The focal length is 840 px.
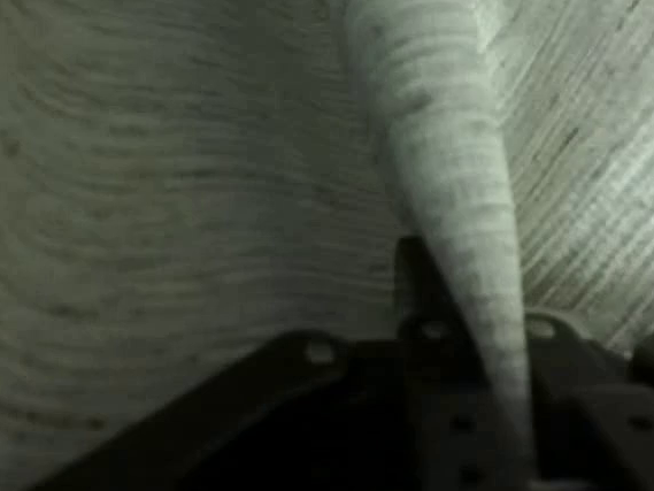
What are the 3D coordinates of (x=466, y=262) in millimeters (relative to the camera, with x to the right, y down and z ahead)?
(21, 2, 128)

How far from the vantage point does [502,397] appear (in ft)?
0.362

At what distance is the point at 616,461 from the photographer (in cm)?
9.5

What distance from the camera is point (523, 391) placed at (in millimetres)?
115

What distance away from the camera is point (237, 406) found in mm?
109

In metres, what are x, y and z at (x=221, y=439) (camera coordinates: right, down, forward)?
(-0.013, 0.023, 0.102)

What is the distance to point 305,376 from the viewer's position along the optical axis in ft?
0.380

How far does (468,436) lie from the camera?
0.098 m

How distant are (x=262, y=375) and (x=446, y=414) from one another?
0.088ft

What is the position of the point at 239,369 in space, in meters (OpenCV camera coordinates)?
(-0.012, 0.017, 0.117)

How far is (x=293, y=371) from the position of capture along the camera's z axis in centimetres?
11.7

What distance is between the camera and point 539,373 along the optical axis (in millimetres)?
119

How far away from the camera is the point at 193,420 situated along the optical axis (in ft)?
0.349
